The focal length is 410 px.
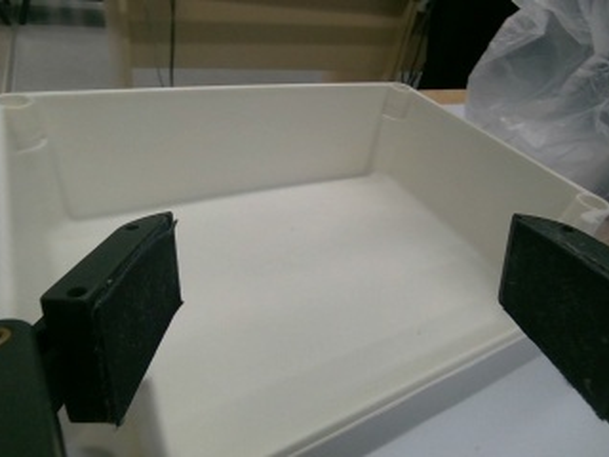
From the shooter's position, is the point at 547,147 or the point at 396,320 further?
the point at 547,147

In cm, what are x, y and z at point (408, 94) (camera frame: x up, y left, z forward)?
(11.2, -8.6, 34.4)

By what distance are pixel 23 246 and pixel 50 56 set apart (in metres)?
2.56

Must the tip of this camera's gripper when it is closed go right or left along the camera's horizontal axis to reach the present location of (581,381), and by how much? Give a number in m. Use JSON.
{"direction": "right", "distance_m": 0.045}

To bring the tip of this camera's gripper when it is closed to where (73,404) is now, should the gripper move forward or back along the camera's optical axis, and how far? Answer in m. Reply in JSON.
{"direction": "back", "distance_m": 0.043}

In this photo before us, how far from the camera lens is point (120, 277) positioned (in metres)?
0.07

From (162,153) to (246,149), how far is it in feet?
0.20

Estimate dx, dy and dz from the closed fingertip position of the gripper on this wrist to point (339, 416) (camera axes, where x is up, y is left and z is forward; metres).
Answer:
(-0.070, -0.006, 0.057)

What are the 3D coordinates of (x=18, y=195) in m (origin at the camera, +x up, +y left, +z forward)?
(0.015, 0.129, 0.183)

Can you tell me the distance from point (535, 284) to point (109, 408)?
3.52 inches

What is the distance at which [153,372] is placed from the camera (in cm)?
19.6

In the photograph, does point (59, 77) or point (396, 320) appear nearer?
point (396, 320)

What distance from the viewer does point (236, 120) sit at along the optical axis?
29.0 cm

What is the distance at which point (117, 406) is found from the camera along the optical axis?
7.2cm

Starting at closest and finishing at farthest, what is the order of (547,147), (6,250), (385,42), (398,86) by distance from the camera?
(6,250) → (547,147) → (398,86) → (385,42)

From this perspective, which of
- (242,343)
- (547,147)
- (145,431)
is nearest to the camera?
(145,431)

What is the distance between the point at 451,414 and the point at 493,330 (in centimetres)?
6.9

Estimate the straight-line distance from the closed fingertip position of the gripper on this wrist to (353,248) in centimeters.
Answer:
18.4

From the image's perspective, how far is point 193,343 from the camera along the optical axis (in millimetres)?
213

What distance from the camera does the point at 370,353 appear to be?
0.23 metres

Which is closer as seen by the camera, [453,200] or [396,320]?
[396,320]

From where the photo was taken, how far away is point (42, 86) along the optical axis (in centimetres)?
190.2

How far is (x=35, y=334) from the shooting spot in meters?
0.06

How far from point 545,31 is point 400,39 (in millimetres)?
1768

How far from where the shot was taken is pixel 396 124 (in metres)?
0.36

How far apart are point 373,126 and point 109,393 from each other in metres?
0.32

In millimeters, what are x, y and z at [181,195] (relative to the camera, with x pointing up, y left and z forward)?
(24, 89, 298)
